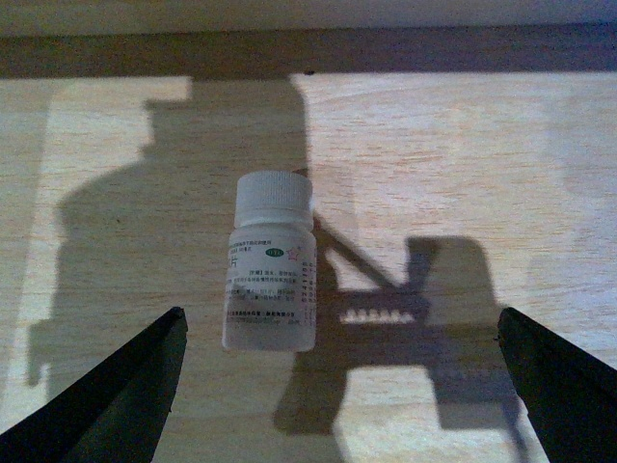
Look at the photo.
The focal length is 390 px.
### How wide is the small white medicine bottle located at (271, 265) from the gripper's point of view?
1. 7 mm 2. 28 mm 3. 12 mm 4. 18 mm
2.

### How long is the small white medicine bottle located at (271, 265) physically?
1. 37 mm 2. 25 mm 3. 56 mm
3.

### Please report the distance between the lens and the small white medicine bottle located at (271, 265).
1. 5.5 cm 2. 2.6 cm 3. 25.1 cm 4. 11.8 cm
4.

